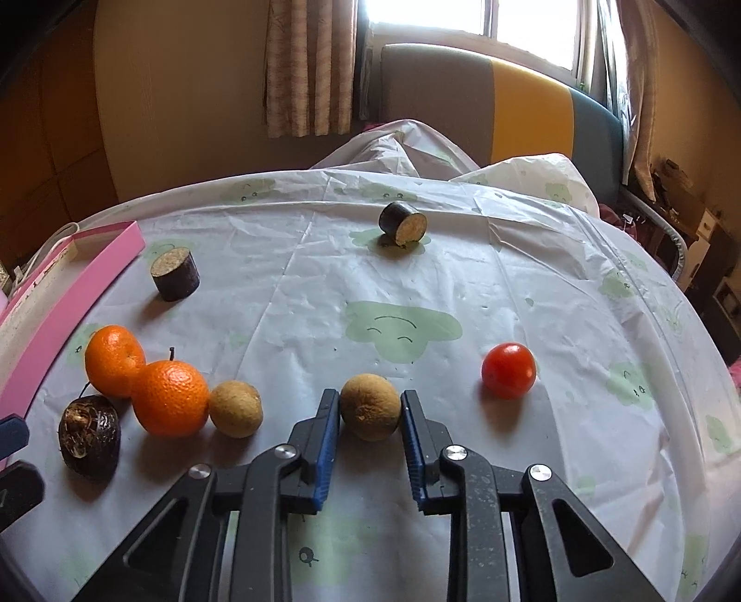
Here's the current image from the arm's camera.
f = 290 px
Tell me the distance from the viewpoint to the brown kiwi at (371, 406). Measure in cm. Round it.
11
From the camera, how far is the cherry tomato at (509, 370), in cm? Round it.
12
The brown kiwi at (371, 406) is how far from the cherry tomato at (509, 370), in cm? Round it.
7
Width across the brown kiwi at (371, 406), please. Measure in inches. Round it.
1
